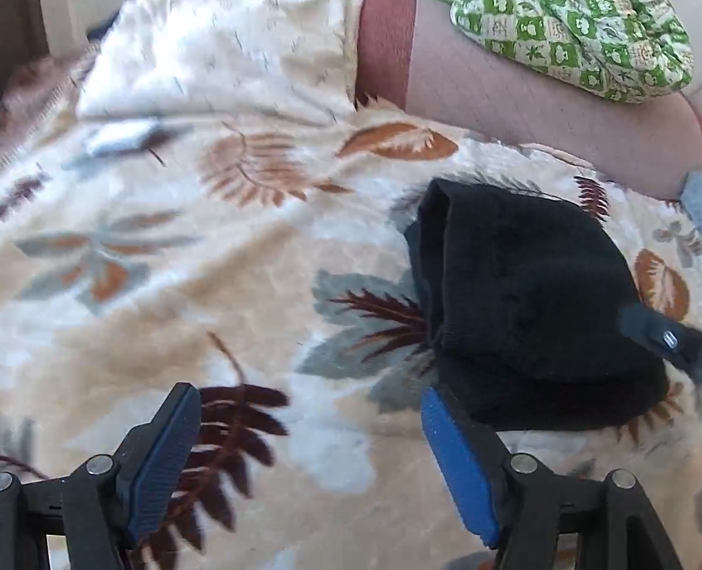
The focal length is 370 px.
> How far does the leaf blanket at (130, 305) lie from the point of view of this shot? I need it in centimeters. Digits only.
20
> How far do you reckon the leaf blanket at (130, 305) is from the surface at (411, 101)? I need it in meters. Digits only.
0.48
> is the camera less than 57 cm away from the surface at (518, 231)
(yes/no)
Yes
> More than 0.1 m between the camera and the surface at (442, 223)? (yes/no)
Yes
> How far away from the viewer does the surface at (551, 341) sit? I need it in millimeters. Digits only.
195
